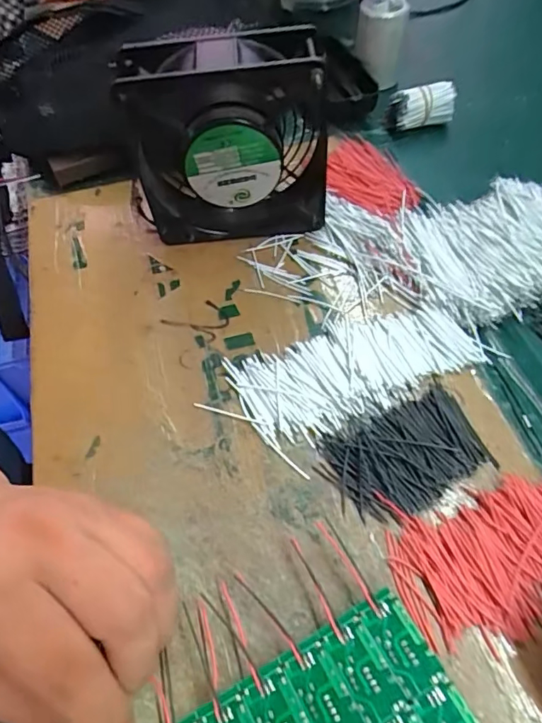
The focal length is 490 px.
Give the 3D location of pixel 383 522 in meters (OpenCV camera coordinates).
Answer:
(0.057, 0.082, 0.248)

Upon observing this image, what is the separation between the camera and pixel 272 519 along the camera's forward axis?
254 mm

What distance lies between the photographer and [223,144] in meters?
0.295

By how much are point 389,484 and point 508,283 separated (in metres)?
0.154

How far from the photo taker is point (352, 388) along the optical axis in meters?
0.283

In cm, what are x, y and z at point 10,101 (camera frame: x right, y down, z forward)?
(-21.6, -21.6, 40.7)

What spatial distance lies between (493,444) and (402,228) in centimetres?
15.6

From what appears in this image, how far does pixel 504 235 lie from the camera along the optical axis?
32.8 cm

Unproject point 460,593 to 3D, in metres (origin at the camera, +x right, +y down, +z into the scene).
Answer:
(0.087, 0.107, 0.226)

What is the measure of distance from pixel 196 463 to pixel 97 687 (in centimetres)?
11.5

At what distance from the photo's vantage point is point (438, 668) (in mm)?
204

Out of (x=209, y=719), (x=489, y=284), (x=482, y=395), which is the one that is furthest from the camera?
(x=489, y=284)

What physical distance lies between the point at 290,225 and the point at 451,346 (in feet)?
0.463

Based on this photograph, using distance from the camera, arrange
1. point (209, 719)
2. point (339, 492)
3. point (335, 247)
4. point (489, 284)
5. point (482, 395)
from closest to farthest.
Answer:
point (209, 719), point (339, 492), point (482, 395), point (489, 284), point (335, 247)

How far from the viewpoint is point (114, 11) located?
422mm

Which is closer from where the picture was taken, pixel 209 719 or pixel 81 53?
pixel 209 719

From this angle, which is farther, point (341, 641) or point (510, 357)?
point (510, 357)

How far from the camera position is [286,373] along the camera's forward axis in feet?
0.966

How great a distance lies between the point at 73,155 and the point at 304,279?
0.730 ft

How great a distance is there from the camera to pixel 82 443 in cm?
28.1

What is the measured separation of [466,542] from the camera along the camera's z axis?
0.776 ft

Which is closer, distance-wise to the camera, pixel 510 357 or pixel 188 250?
pixel 510 357

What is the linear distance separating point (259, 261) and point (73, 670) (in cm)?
25.9
